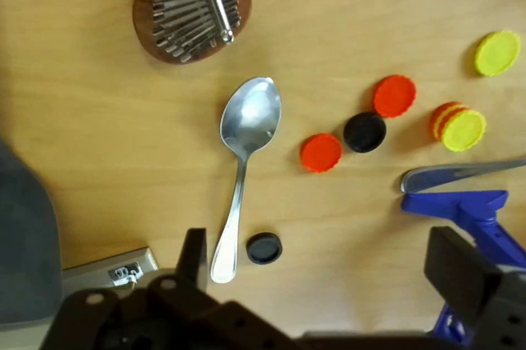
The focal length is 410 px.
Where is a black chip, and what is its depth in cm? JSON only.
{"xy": [264, 249], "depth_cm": 35.7}
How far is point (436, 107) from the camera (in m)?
0.313
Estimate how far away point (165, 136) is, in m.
0.293
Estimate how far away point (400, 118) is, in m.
0.314
